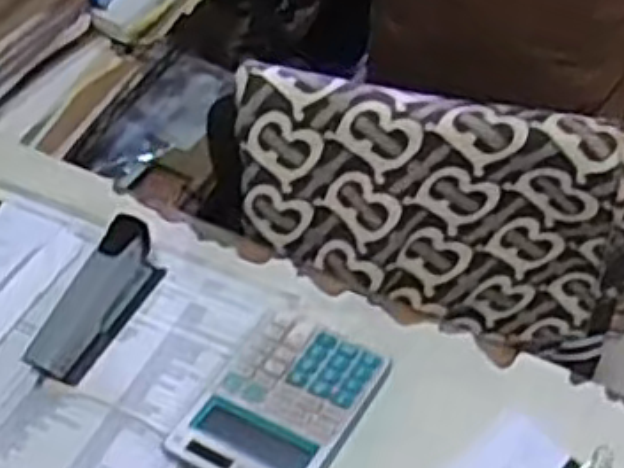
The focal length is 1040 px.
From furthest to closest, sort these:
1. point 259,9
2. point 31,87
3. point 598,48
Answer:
point 259,9 > point 31,87 > point 598,48

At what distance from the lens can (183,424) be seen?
2.496 ft

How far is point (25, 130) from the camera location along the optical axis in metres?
1.187

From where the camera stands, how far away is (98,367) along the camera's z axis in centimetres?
81.8

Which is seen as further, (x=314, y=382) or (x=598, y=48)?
(x=598, y=48)

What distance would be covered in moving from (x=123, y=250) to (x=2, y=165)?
0.633 ft

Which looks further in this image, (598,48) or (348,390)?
(598,48)

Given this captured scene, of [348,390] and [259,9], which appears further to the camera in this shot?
[259,9]

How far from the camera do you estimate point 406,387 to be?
75.9 centimetres

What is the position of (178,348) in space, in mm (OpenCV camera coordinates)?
(-102, 87, 823)

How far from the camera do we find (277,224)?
2.901ft

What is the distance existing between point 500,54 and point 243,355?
17.74 inches

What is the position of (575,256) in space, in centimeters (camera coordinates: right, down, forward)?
(22.5, 1.9, 87.6)

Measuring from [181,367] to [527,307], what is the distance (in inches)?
12.40

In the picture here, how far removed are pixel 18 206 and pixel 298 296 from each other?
25.9 cm

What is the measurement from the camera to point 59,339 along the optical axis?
802 mm

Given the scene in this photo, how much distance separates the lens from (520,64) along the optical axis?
3.442ft

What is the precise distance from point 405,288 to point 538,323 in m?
0.136

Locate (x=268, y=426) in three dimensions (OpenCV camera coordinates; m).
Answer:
(-0.030, 0.137, 0.758)

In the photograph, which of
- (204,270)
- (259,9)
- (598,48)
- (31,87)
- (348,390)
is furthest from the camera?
(259,9)

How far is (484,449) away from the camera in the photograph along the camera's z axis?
72.8cm

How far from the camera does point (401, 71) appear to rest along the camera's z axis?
3.822 ft

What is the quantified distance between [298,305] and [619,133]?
0.285m
